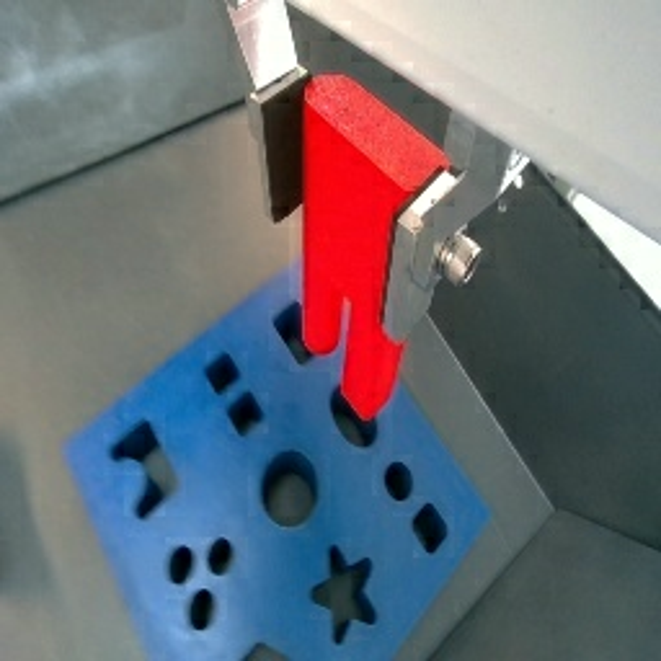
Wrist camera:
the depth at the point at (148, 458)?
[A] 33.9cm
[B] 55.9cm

A

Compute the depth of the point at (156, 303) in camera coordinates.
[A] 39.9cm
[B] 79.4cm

A

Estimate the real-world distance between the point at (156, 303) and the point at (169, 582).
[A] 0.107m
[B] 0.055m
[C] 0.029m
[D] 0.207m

D

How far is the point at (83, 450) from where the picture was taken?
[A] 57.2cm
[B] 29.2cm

B

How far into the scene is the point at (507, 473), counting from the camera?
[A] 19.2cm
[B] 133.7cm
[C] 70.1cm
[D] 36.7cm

D

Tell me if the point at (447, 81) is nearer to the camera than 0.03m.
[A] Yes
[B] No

B

